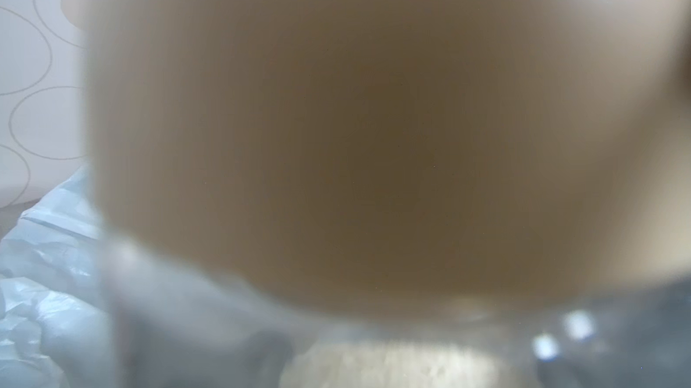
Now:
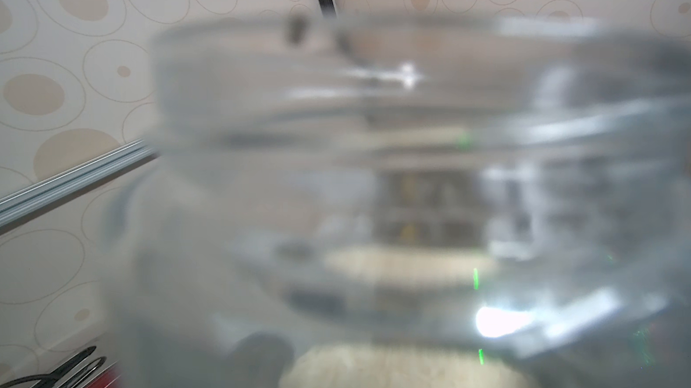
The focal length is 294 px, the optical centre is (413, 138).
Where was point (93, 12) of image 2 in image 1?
out of view
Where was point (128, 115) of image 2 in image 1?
out of view
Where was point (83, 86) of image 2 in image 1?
out of view
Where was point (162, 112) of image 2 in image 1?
out of view
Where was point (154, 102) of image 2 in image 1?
out of view
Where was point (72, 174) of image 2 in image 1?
out of view
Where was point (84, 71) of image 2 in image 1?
out of view
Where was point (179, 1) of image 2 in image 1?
out of view
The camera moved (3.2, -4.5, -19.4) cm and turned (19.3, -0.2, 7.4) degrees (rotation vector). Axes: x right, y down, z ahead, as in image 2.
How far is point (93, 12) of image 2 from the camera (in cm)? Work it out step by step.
In image 1: out of view, so can't triangulate
Depth by eye ≈ 50.6 cm
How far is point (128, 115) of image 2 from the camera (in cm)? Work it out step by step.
In image 1: out of view, so can't triangulate
Depth by eye ≈ 55.1 cm
